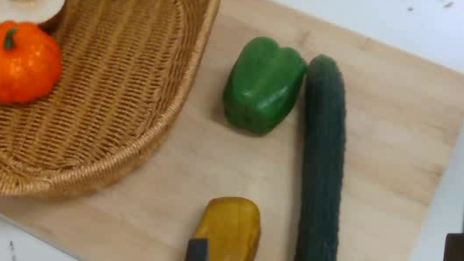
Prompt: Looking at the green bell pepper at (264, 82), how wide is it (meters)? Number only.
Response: 0.067

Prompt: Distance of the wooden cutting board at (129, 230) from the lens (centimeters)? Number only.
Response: 48.0

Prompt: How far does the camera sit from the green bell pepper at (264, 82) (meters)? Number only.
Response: 0.488

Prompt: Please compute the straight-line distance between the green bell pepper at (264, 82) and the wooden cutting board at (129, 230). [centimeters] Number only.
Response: 18.3

